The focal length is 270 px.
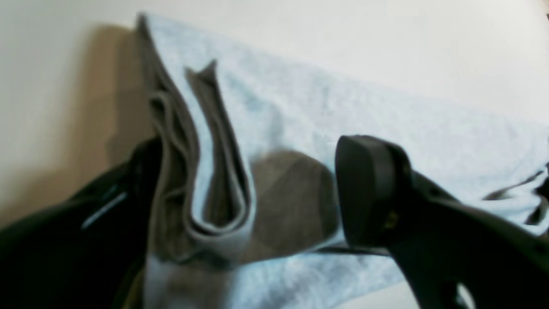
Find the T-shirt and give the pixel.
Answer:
[320,112]

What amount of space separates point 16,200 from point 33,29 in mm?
69

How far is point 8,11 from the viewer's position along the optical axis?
0.335 ft

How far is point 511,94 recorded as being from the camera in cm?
30.6

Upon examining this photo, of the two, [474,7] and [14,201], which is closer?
[14,201]

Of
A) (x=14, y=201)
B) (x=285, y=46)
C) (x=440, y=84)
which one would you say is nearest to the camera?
(x=14, y=201)

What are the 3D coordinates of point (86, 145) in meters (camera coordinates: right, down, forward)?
(-0.076, -0.004, 0.105)

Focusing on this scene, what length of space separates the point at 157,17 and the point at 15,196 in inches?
3.58

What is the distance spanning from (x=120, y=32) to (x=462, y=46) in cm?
30.6

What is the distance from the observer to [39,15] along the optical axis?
0.107m

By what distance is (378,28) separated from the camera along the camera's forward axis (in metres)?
0.215

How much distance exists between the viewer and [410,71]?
224mm

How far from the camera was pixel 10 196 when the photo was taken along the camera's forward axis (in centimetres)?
9.0

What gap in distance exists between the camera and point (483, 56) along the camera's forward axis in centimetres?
29.4

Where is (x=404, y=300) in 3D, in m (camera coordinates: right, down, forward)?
(0.066, 0.075, 0.135)

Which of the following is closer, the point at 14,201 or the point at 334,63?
the point at 14,201

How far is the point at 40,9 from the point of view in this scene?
0.354ft
